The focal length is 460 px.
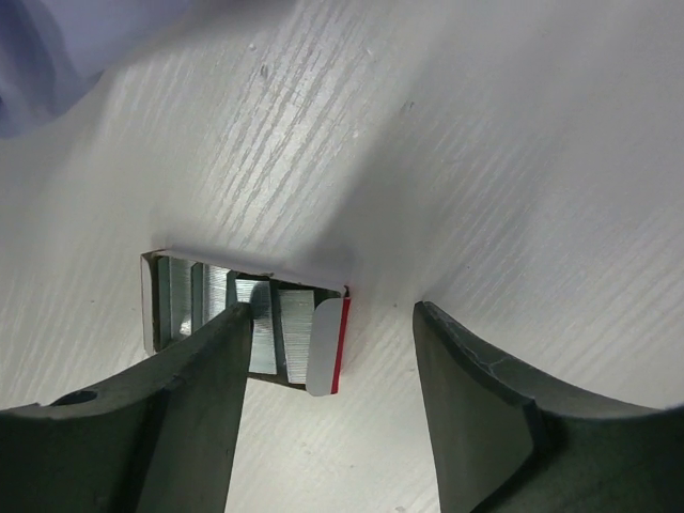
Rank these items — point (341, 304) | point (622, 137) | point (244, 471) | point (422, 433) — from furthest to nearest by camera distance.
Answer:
point (244, 471) → point (422, 433) → point (341, 304) → point (622, 137)

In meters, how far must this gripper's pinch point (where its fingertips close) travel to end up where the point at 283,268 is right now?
0.023

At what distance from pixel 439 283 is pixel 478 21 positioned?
76mm

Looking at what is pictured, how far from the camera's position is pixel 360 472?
184 millimetres

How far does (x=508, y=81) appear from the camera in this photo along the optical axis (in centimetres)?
12.6

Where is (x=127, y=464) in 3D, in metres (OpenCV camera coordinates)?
(-0.029, 0.028, 0.061)

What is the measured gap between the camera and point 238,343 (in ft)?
0.420

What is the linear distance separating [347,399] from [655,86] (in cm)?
13.6

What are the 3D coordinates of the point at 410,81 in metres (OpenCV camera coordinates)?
(0.019, -0.049, 0.130)

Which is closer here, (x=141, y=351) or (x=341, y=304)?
(x=341, y=304)

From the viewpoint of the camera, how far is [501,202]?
0.451ft

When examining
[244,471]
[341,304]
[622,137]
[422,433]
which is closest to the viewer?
[622,137]

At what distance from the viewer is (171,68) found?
14.1 centimetres

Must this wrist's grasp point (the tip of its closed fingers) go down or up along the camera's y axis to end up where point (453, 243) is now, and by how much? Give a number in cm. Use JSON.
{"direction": "up", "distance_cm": 2.1}

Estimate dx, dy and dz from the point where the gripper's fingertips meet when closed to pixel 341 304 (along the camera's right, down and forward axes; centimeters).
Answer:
(0.3, -0.2, 0.1)

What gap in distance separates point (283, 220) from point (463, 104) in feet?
0.214

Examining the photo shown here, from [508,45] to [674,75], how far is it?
1.68 inches

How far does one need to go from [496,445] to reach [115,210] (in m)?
0.144

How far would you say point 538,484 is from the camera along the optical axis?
6.1 cm

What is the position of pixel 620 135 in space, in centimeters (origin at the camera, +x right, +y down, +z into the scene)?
(7.6, -3.3, 12.6)

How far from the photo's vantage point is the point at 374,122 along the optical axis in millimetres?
136

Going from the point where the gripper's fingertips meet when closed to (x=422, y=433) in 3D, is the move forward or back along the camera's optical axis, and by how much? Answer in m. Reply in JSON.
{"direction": "forward", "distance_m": 0.022}

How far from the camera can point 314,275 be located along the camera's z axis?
157 mm

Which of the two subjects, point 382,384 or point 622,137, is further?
point 382,384

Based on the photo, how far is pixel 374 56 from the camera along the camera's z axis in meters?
0.129

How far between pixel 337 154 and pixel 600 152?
0.243ft
